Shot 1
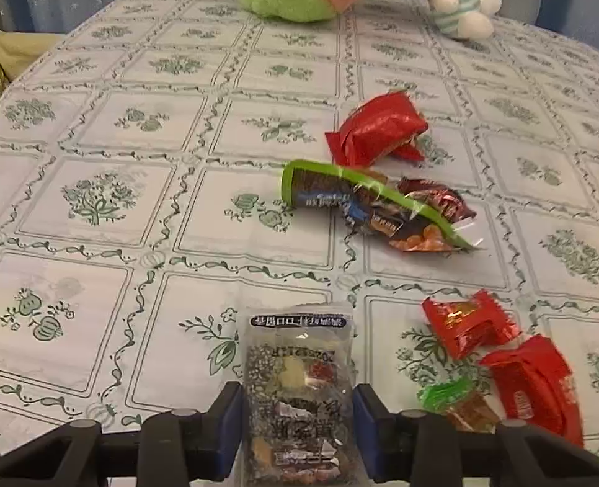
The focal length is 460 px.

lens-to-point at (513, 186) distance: 30.5 centimeters
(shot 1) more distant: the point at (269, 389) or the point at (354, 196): The point at (354, 196)
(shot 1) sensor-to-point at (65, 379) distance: 18.0 centimeters
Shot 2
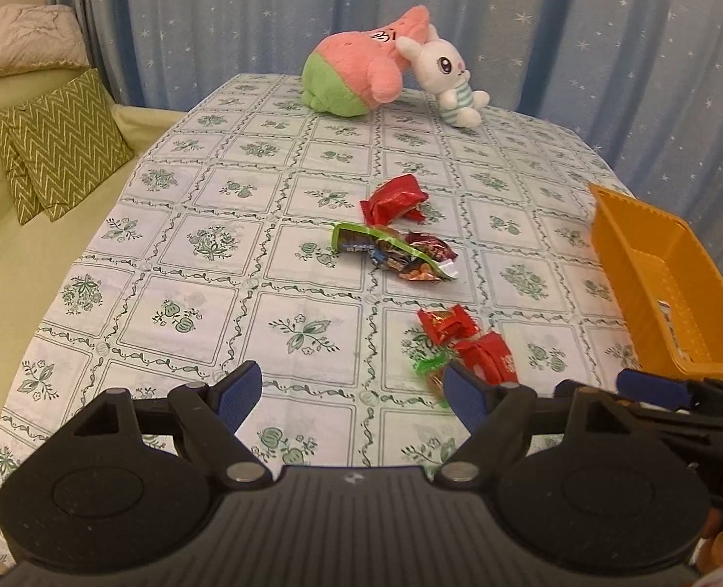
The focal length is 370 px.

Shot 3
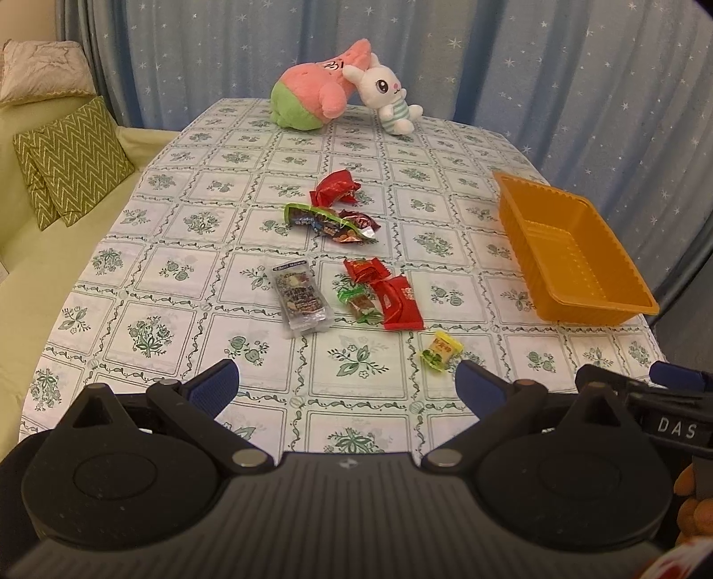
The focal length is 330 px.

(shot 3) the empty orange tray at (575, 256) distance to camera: 45.6 centimeters
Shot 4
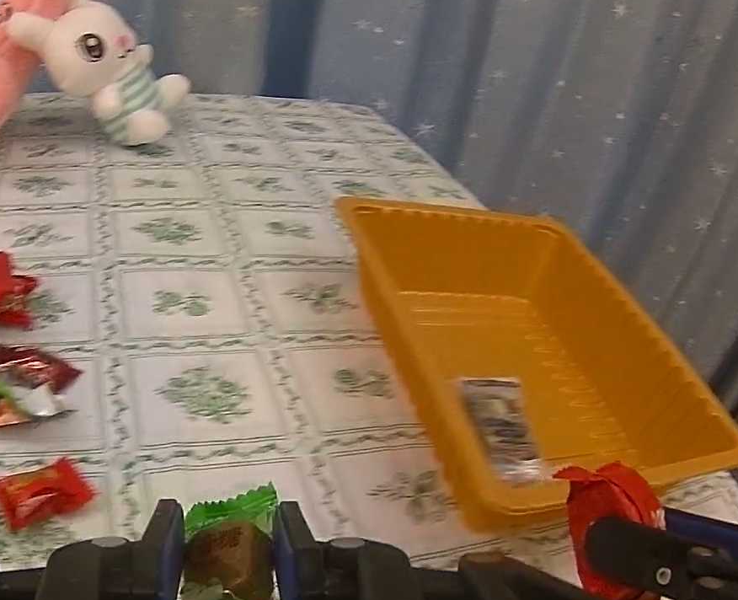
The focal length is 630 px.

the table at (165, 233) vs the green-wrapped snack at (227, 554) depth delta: 34.7 centimeters
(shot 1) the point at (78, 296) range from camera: 21.1 centimeters
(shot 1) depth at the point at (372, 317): 21.9 centimeters
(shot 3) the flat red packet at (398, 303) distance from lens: 31.7 centimeters
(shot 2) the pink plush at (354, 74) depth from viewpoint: 45.2 centimeters
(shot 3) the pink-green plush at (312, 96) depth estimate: 54.1 centimeters
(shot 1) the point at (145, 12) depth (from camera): 49.1 centimeters
